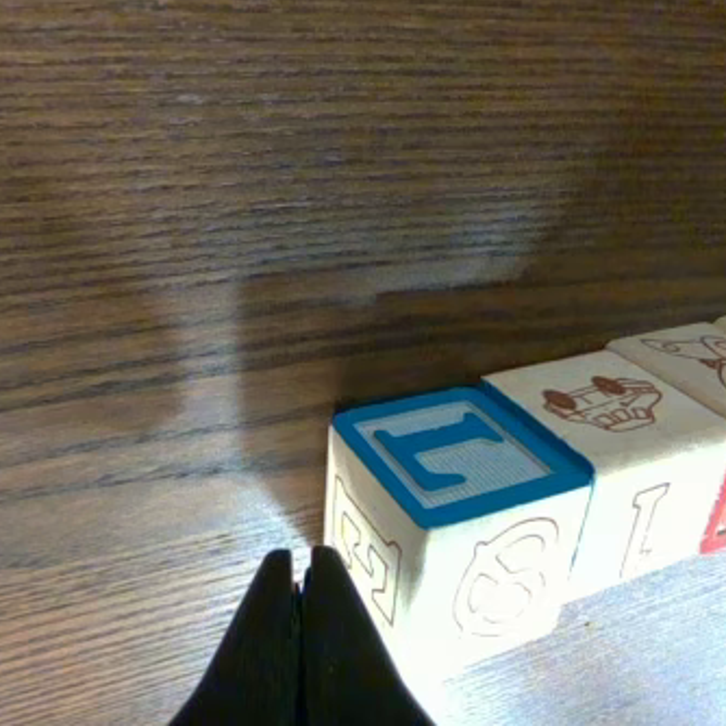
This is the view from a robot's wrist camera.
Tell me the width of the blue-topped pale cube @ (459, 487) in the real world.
3.9 centimetres
